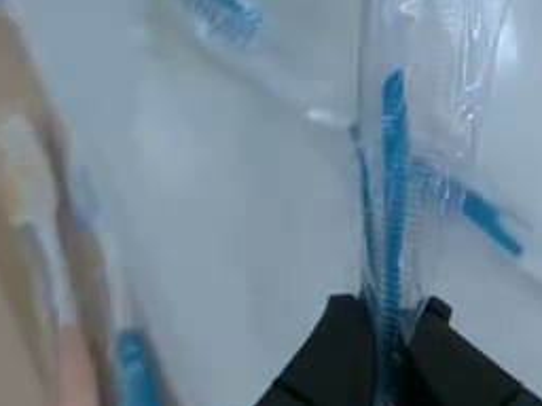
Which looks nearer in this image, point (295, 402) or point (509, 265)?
point (295, 402)

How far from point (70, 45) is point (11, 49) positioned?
18mm

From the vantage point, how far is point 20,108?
21.2cm

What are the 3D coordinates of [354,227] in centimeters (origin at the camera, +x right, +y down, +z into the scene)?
(2.5, 0.7, 20.0)

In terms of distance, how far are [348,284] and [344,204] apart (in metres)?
0.024

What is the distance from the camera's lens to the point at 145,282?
0.694 ft

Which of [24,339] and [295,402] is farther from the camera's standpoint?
[24,339]

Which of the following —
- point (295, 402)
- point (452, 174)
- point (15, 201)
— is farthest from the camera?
point (15, 201)

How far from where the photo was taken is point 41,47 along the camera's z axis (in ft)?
0.682

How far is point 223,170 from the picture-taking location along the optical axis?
0.668 feet

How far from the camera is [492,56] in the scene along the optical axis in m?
0.194

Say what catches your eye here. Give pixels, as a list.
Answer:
- wrapped blue brush (392, 185)

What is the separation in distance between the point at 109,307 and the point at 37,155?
0.051 metres

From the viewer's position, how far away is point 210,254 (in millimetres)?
206

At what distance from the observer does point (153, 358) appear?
21.4 cm

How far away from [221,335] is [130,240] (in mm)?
40

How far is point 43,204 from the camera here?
21.3 centimetres

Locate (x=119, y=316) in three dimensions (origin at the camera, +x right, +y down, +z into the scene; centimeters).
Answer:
(-4.6, 3.5, 21.4)
